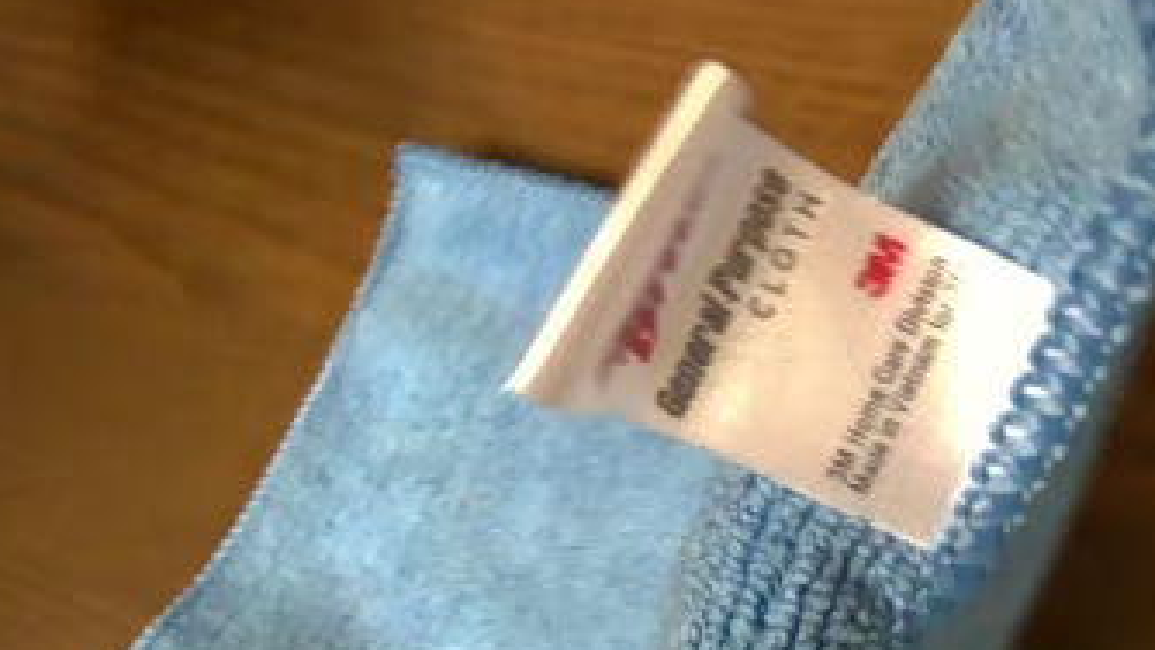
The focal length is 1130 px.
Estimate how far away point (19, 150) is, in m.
0.320
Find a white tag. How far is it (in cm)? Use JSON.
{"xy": [786, 326], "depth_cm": 8.8}
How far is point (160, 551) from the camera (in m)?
0.263
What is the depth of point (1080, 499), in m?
0.211
